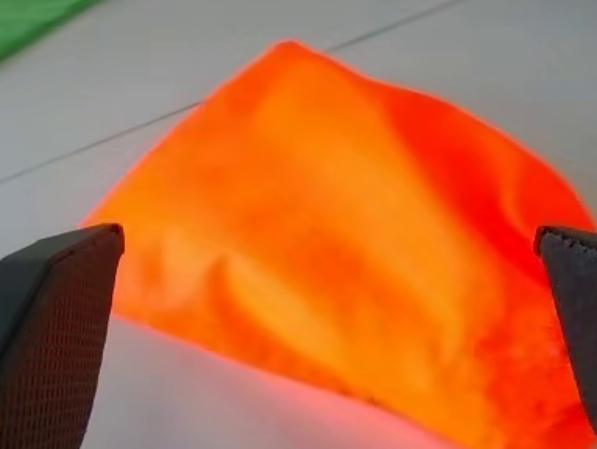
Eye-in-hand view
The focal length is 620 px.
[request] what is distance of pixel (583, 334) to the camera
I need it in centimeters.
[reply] Maybe 9.1cm.
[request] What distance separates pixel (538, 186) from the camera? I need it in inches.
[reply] About 7.4in from the camera.
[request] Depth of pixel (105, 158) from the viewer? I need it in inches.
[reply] Roughly 10.4in.
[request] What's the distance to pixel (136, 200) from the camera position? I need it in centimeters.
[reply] Roughly 19.9cm from the viewpoint.
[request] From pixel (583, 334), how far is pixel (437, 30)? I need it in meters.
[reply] About 0.285m apart.
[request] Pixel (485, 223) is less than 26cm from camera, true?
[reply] yes
